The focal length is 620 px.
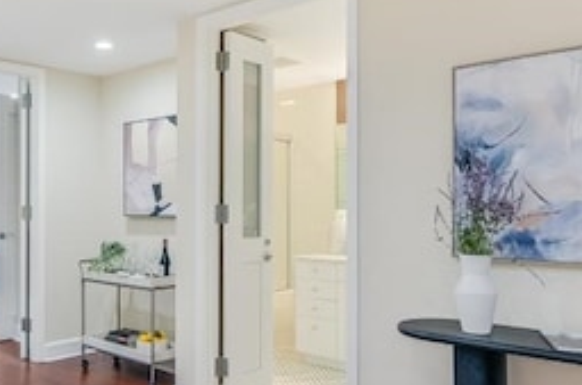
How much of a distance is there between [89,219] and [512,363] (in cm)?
374

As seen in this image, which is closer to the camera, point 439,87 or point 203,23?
point 439,87

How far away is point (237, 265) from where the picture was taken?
4039 millimetres

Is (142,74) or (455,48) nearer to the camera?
(455,48)

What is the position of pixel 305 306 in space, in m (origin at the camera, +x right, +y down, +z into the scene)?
(0.08, 0.97, 5.33)

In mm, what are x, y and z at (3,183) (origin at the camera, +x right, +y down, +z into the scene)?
(-2726, -92, 5429)

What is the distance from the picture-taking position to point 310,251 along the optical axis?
21.3 feet

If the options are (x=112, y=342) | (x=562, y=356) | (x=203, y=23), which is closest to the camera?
(x=562, y=356)

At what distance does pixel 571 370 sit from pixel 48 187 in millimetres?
3981

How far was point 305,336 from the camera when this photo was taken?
5.32 metres

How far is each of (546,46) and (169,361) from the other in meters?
3.18

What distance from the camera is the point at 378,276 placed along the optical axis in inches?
126

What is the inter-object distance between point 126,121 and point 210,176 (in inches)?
68.6

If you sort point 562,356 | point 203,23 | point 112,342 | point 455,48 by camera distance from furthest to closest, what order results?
point 112,342, point 203,23, point 455,48, point 562,356

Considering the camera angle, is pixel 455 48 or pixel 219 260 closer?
pixel 455 48

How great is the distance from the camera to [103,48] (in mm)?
4609

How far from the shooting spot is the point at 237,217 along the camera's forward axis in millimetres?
4030

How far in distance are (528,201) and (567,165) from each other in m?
0.19

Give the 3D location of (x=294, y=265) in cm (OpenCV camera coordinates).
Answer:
(-2, 70, 600)

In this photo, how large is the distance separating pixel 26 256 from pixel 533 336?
400 centimetres

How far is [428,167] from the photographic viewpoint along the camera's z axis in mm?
3083

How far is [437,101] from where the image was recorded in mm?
3071

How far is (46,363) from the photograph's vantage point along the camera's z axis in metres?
4.87
